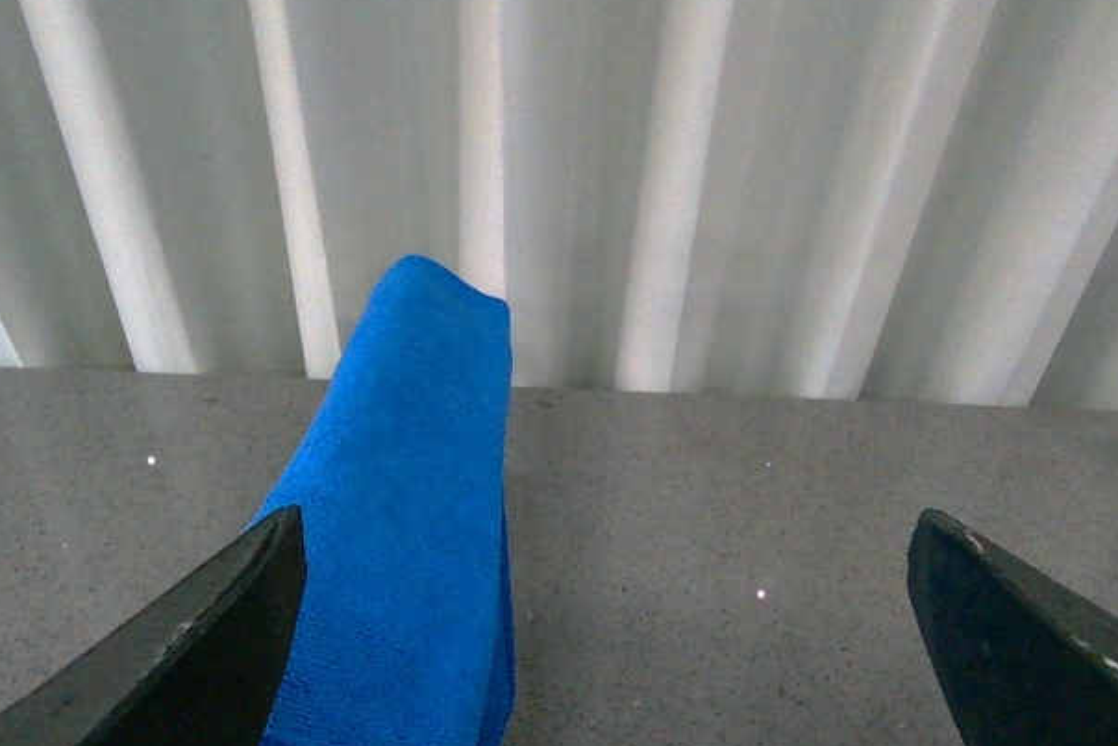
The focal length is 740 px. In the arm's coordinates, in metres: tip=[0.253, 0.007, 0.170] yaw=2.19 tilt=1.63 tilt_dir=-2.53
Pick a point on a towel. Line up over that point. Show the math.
Towel: at (406, 559)
Going straight down, the gripper lands: below the picture
Offset right in the picture ≈ -0.055 m
Offset up in the picture ≈ 0.156 m
Picture right, in the arm's axes = (cos(yaw), sin(yaw)) = (cos(2.19), sin(2.19)) = (-0.580, 0.814)
Picture up, in the arm's axes = (-sin(yaw), cos(yaw)) = (-0.814, -0.580)
Move = offset right × picture right + offset up × picture up = -0.055 × (-0.580, 0.814) + 0.156 × (-0.814, -0.580) = (-0.095, -0.135) m
Target = tip + move = (0.253, 0.007) + (-0.095, -0.135) = (0.158, -0.128) m
Distance to move = √((-0.095)² + (-0.135)²) = 0.165 m
Lined up before moving (within 0.02 m)? 0.165 ≥ 0.02, so no
